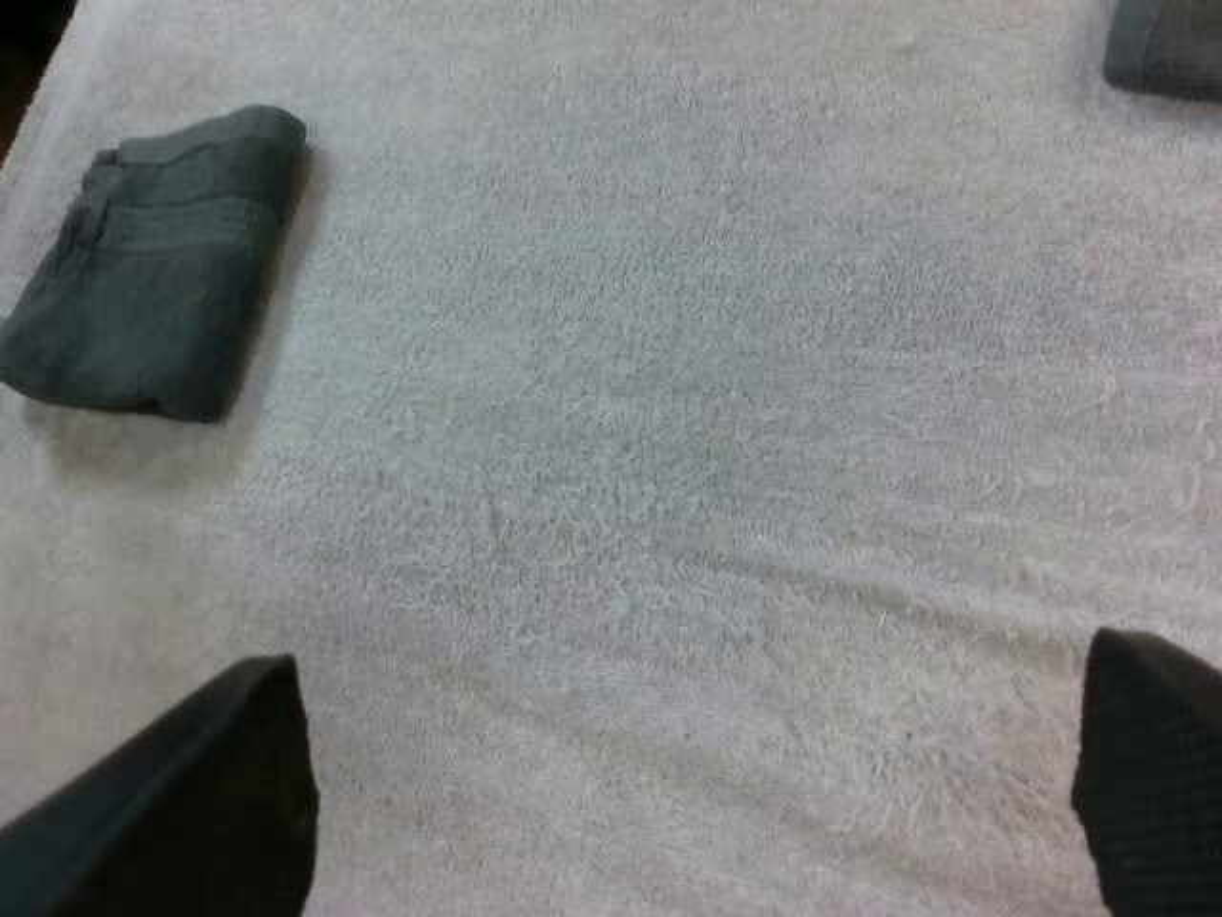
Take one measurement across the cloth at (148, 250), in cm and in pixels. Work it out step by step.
Real size ≈ 14.0 cm
Edges: (104, 408), (183, 130)
Size in the image = √((183 - 104)² + (408 - 130)²) = 289 px
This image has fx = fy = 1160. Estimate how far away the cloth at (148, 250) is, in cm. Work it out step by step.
Distance = focal length · real size / size in the image = 1160 · 14.0 / 289 = 56.2 cm
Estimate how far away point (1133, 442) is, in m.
0.36
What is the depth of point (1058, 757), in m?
0.35
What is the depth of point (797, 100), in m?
0.45
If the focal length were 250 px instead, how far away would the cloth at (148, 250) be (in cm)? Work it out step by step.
Distance = focal length · real size / size in the image = 250 · 14.0 / 289 = 12.1 cm
